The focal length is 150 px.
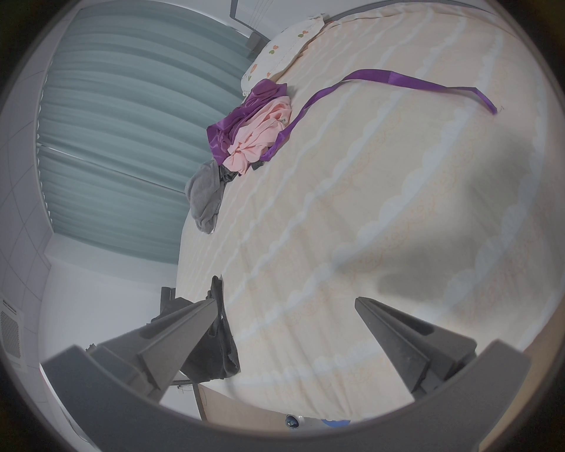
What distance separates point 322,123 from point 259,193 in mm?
166

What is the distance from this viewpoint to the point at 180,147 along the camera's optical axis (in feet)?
4.094

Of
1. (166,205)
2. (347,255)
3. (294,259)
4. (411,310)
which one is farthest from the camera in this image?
(166,205)

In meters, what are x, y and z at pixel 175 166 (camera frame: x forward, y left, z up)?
(1.363, 1.139, 0.632)

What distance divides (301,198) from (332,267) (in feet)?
0.323

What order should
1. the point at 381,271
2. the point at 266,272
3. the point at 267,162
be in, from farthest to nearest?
the point at 267,162 > the point at 266,272 > the point at 381,271

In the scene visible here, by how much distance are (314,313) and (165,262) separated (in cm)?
313.2

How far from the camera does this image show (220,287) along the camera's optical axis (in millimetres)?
330

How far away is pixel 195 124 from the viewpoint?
1148 millimetres

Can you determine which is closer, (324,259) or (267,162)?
(324,259)

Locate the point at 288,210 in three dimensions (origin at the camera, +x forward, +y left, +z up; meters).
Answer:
(0.211, -0.009, 0.021)

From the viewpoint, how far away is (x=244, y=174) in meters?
0.392

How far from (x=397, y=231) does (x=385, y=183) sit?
44 mm

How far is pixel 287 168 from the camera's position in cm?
23.8

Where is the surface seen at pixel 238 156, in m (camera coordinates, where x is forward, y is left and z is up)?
(0.357, 0.112, 0.176)

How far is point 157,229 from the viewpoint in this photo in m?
1.799

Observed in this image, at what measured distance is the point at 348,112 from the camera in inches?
6.42

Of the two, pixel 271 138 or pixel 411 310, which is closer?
pixel 411 310

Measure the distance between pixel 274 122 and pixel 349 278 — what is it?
29.0 centimetres

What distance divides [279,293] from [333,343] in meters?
0.088

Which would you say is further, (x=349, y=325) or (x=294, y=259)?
(x=294, y=259)

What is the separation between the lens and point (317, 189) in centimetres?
17.9

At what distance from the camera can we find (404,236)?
9.7 centimetres
